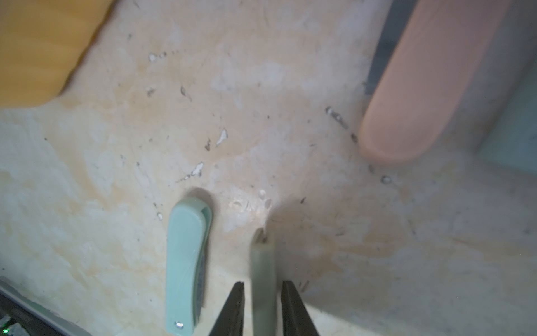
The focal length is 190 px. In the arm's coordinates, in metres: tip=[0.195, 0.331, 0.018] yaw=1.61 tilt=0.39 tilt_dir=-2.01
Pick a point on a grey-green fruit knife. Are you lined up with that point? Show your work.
Grey-green fruit knife: pixel (263, 262)
Spot straight below the gripper: (266, 285)
Gap right in the image ≈ 0.002 m
Gap up in the image ≈ 0.020 m
Image right, in the arm's axes = (cos(yaw), sin(yaw)) = (cos(1.61), sin(1.61)) = (-0.039, 0.999)
Image up, in the arm's axes = (-sin(yaw), cos(yaw)) = (-0.999, -0.039)
Move = gap right * image right + gap up * image up = 0.002 * (-0.039, 0.999) + 0.020 * (-0.999, -0.039) = (-0.020, 0.001) m
Target = tip + move = (0.195, 0.331) + (-0.020, 0.001) = (0.175, 0.332) m
Distance to move = sqrt((-0.020)^2 + 0.001^2) = 0.02002 m
Lined up (within 0.02 m)? 0.02002 >= 0.02, so no
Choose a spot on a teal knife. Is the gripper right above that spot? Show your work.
Teal knife: pixel (186, 267)
Spot straight below the gripper: (266, 285)
Gap right in the image ≈ -0.043 m
Gap up in the image ≈ 0.004 m
Image right, in the arm's axes = (cos(yaw), sin(yaw)) = (cos(1.61), sin(1.61)) = (-0.039, 0.999)
Image up, in the arm's axes = (-sin(yaw), cos(yaw)) = (-0.999, -0.039)
Move = gap right * image right + gap up * image up = -0.043 * (-0.039, 0.999) + 0.004 * (-0.999, -0.039) = (-0.002, -0.043) m
Target = tip + move = (0.195, 0.331) + (-0.002, -0.043) = (0.193, 0.288) m
Distance to move = sqrt((-0.002)^2 + (-0.043)^2) = 0.043 m
Lined up (within 0.02 m)? 0.043 >= 0.02, so no
